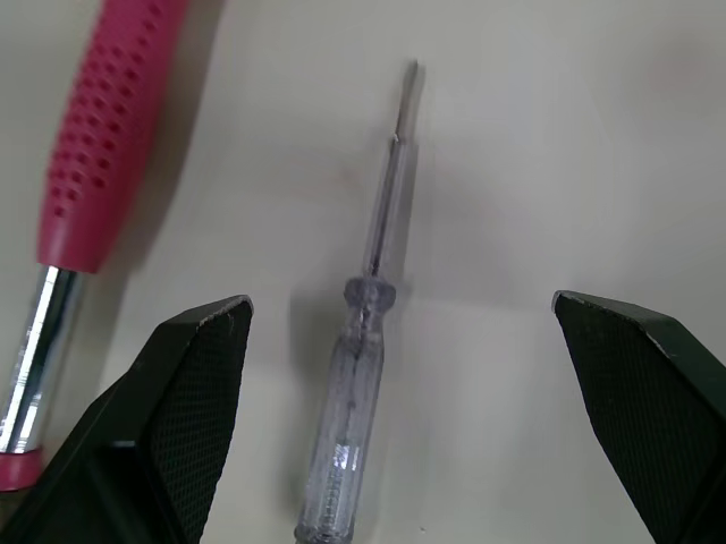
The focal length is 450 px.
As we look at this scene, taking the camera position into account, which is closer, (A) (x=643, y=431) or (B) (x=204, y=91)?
(A) (x=643, y=431)

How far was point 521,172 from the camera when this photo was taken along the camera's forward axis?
0.117 m

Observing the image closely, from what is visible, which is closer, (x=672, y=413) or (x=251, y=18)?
(x=672, y=413)

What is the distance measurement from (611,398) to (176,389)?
7.3 centimetres

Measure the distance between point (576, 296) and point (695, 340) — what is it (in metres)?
0.029

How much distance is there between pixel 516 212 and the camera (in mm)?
116

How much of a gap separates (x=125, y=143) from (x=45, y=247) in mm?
31

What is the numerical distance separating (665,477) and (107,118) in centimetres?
13.3

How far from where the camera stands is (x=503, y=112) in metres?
0.118

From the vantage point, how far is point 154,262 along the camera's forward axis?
0.369ft

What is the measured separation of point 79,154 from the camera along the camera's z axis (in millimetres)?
105

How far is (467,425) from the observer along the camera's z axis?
0.358 feet

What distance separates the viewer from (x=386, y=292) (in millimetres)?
109

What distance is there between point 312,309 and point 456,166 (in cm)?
5.3

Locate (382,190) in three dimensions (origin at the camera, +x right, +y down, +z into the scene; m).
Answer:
(0.005, -0.020, 0.115)

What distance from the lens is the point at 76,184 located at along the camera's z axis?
104mm

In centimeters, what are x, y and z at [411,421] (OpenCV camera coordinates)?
(1.1, 3.7, 10.9)

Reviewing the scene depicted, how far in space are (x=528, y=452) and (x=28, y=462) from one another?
11.8cm

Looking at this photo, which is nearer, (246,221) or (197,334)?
(197,334)

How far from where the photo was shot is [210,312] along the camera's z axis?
8.2 centimetres

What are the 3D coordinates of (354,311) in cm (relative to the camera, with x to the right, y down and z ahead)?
(-0.3, 1.0, 11.0)
